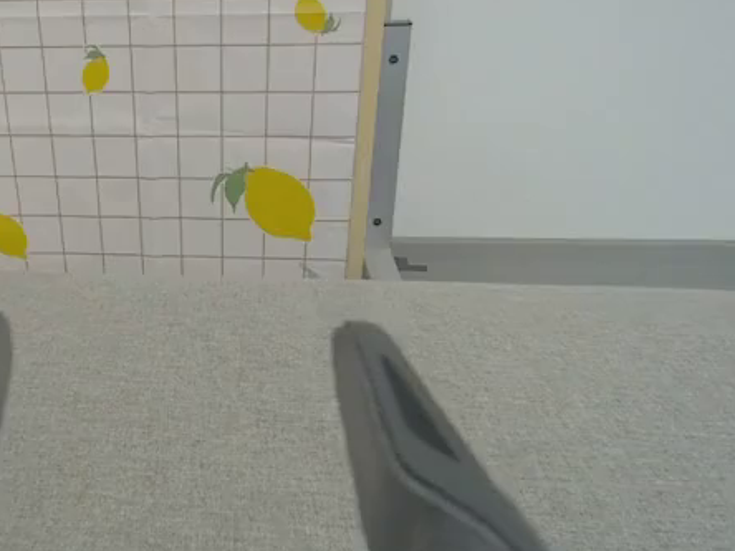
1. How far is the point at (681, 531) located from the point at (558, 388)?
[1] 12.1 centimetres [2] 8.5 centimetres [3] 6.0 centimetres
[2] 8.5 centimetres
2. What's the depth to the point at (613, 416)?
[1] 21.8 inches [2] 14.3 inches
[2] 14.3 inches
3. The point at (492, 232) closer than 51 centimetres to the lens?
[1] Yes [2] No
[2] No
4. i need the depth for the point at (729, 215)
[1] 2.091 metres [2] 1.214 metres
[2] 1.214 metres
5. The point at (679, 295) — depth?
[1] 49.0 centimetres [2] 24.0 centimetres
[1] 49.0 centimetres
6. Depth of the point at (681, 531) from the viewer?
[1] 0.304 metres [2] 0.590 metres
[1] 0.304 metres
